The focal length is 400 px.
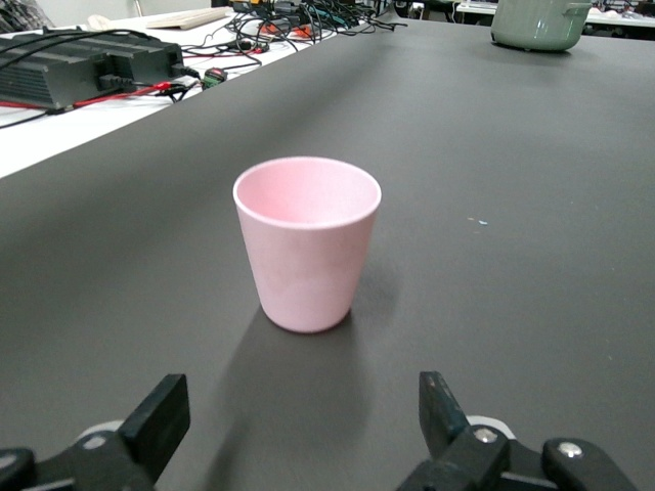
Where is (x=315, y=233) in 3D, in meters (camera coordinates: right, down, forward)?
(-0.007, -0.007, 0.181)

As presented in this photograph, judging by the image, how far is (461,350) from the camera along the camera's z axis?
0.229m

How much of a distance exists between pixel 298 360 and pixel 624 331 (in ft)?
0.670

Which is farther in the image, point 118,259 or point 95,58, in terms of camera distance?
point 95,58

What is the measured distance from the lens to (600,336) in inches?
9.52

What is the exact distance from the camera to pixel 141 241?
298mm

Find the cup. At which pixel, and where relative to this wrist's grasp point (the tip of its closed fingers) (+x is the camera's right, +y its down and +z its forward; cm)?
(307, 239), offset (0.0, -6.7, 1.9)

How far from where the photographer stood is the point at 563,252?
1.032 feet

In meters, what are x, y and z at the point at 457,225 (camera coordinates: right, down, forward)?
(0.109, -0.021, 0.339)

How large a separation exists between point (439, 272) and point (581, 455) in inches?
7.67

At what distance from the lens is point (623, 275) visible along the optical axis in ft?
0.961

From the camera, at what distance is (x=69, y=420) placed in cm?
18.2

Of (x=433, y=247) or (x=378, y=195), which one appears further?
(x=433, y=247)

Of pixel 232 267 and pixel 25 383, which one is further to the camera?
pixel 232 267

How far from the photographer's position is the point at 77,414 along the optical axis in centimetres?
18.5

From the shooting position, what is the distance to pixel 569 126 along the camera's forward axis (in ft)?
1.890

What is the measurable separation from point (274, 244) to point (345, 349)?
0.256 ft

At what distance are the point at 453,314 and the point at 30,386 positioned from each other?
0.236 m
